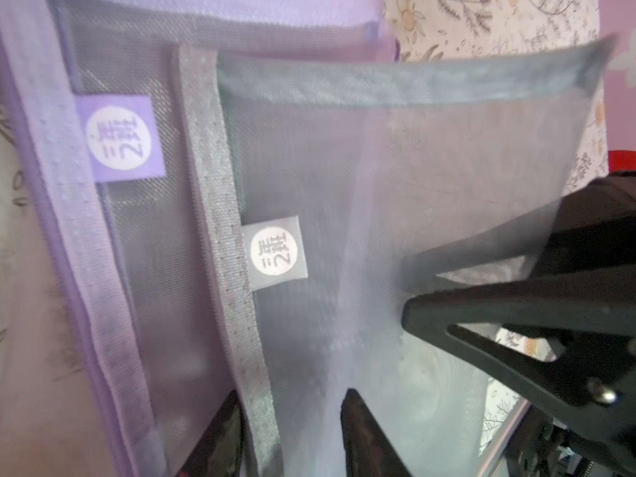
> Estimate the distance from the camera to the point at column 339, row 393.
Approximately 13.2 cm.
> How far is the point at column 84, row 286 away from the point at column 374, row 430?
Approximately 9.1 cm.
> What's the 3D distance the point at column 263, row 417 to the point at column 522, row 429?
Approximately 26.7 cm.
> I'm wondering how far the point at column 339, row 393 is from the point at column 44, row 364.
Approximately 11.6 cm.
